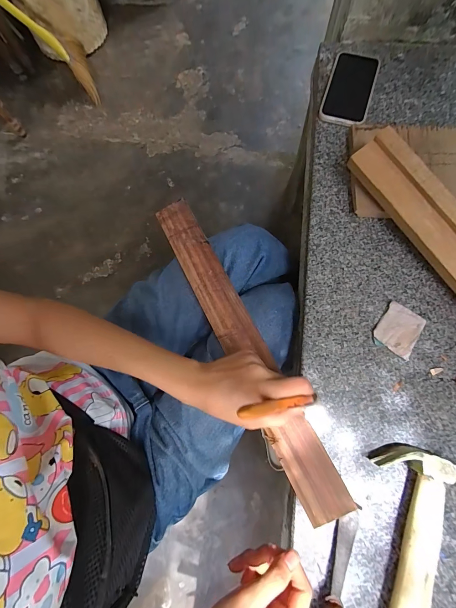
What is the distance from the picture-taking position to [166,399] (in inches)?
16.25

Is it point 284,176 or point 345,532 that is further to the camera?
point 284,176

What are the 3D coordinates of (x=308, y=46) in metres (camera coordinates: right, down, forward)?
(0.380, -1.225, 1.339)

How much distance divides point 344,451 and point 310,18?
73.45 inches

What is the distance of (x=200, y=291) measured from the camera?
420 millimetres

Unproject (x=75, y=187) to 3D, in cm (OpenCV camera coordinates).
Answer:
(-65.8, -50.3, 121.2)

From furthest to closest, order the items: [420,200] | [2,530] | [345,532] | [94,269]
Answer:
1. [94,269]
2. [420,200]
3. [345,532]
4. [2,530]

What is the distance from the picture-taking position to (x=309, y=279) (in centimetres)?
42.5

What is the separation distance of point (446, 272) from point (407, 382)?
0.532ft

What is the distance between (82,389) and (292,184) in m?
0.99

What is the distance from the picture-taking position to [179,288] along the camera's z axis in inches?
17.65

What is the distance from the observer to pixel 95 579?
26.0cm

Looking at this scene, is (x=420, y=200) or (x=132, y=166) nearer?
(x=420, y=200)

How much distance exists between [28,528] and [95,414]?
0.527ft

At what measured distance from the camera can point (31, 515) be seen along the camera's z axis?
20.8 cm

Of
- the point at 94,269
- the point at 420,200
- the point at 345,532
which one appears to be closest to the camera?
the point at 345,532

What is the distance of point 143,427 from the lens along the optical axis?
395 millimetres

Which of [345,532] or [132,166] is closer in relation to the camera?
[345,532]

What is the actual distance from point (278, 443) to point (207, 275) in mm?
246

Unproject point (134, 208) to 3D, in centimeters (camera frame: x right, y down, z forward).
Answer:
(-39.0, -40.1, 117.7)

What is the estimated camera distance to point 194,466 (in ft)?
1.27

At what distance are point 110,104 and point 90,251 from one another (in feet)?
2.35

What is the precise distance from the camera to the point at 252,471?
3.028ft
